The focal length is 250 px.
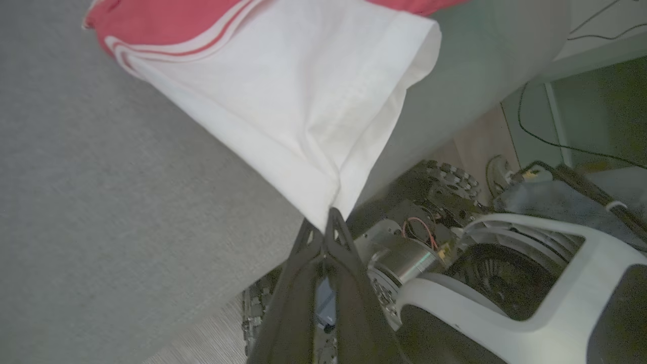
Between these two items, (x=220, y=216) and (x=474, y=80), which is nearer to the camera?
(x=220, y=216)

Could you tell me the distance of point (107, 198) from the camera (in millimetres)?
183

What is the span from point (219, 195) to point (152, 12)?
138 mm

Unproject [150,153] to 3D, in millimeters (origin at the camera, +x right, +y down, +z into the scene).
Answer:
(-136, -31, 191)

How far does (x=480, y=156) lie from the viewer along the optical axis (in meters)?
0.888

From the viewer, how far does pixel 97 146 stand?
17.6cm

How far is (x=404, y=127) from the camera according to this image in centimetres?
30.3

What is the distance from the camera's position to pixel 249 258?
0.244 metres

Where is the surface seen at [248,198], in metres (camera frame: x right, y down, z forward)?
(-0.069, 0.006, 0.230)

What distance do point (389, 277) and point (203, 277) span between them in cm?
32.3

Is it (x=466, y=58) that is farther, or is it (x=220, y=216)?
(x=466, y=58)

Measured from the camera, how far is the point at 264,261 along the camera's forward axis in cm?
25.3

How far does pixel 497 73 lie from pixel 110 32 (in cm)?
47.7

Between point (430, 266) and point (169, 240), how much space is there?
41.6 cm

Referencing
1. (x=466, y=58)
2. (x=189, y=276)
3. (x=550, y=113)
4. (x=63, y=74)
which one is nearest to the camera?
(x=63, y=74)

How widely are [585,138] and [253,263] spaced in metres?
1.122

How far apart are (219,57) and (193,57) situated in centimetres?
1.7

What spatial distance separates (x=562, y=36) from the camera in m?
0.477

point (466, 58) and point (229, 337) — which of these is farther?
point (229, 337)

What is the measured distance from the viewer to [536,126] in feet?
2.872

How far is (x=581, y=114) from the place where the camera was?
0.761 meters

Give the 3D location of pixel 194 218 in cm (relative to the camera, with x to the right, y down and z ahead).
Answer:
(-11.1, 2.2, 21.2)

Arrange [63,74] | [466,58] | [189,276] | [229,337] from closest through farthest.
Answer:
[63,74] → [189,276] → [466,58] → [229,337]
